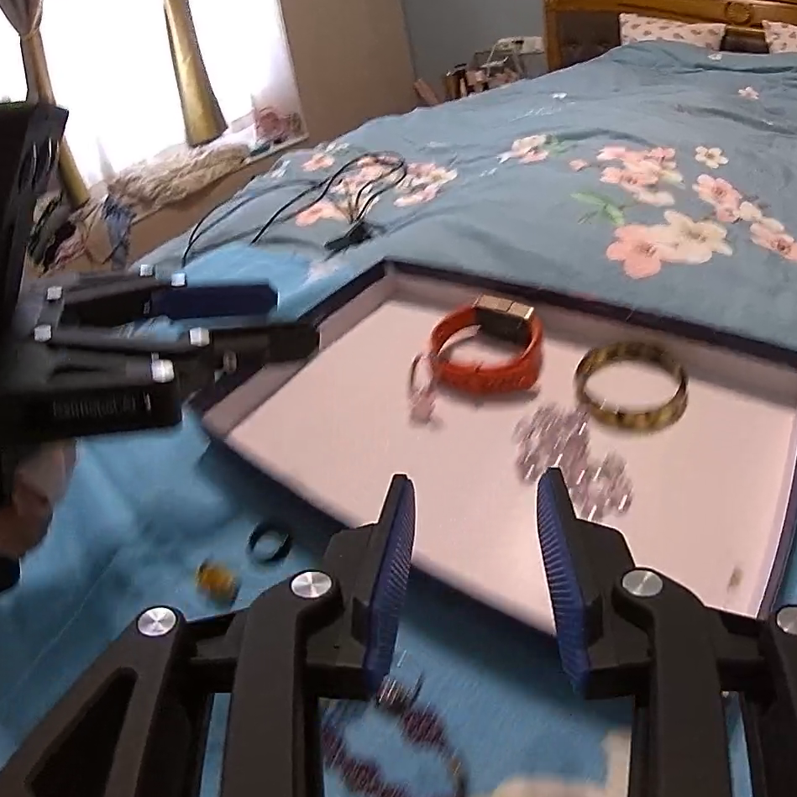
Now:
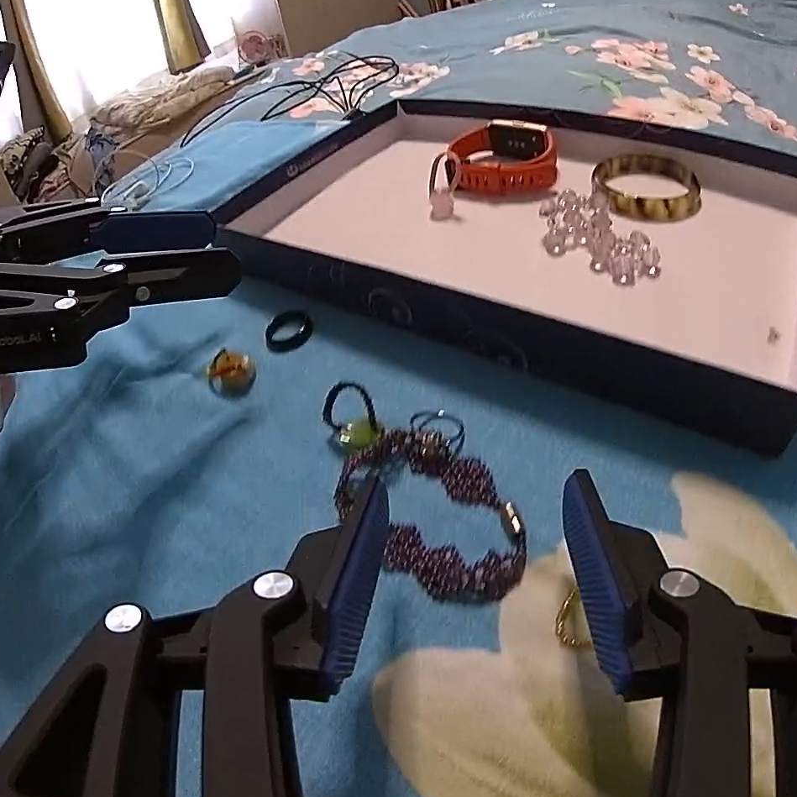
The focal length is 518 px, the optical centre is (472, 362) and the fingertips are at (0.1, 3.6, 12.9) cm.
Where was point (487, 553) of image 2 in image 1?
[433, 794]
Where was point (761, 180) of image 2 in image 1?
[753, 370]
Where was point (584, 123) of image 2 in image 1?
[574, 303]
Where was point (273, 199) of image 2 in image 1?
[247, 387]
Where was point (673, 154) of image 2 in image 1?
[663, 343]
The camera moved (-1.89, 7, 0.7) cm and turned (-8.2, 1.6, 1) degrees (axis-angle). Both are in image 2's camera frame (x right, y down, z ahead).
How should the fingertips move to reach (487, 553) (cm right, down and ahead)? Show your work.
Match in image 1: (433, 794)
Lens distortion: too large to triangulate
Depth by eye ~ 14.3 cm
Right of the camera ~ 0.4 cm
Down from the camera ~ 5.5 cm
From the fingertips = (right, down, depth) - fingertips = (0.4, 5.5, 14.3) - (0.1, 3.6, 12.9) = (0.3, 1.9, 1.4) cm
Between the fingers? no
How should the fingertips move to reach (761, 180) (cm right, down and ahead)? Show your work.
Match in image 1: (753, 370)
Lens distortion: too large to triangulate
Depth by eye ~ 25.0 cm
Right of the camera ~ 16.6 cm
Down from the camera ~ -10.5 cm
From the fingertips = (right, down, depth) - fingertips = (16.6, -10.5, 25.0) - (0.1, 3.6, 12.9) = (16.5, -14.1, 12.1) cm
Between the fingers? no
